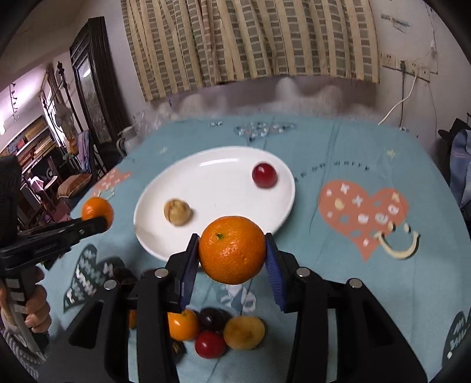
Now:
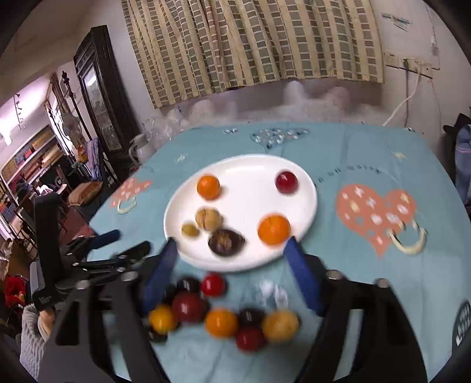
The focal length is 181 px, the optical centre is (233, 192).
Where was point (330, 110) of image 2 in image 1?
[322, 108]
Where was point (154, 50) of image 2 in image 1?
[148, 42]
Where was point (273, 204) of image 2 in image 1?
[248, 197]
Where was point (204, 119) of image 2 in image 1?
[194, 113]
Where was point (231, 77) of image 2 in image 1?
[222, 71]
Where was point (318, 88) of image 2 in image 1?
[311, 86]
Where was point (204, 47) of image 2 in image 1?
[197, 41]
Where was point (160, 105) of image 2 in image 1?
[151, 98]
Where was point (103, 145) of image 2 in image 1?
[94, 137]
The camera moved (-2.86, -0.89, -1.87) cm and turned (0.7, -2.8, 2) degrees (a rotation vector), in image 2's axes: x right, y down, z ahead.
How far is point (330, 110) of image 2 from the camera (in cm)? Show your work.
In image 1: (322, 108)
Lens distortion: too large to triangulate
Depth by eye ≈ 81.8 cm
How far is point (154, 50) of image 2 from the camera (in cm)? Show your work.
In image 1: (148, 42)
Lens distortion: too large to triangulate
Depth by eye ≈ 79.8 cm
